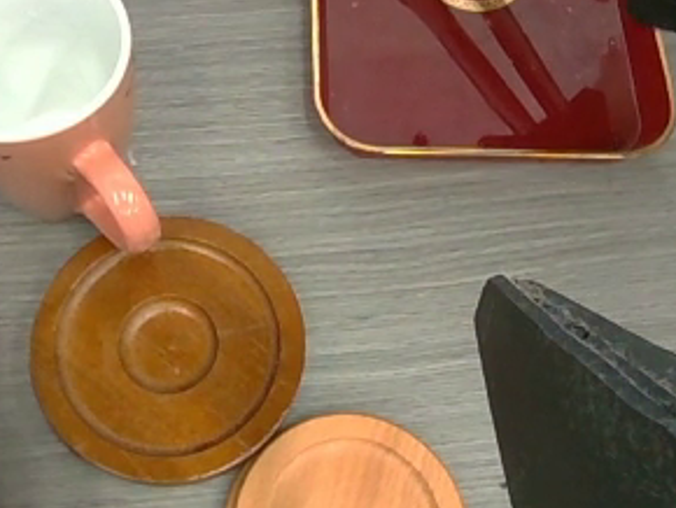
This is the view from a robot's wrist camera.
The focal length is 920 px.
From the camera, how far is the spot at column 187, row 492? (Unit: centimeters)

36.3 centimeters

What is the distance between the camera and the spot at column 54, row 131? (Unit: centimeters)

30.5 centimeters

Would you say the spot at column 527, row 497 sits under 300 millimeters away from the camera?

Yes

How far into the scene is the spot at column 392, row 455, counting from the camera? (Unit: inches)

14.4 inches

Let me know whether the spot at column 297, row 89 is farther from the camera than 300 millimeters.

Yes

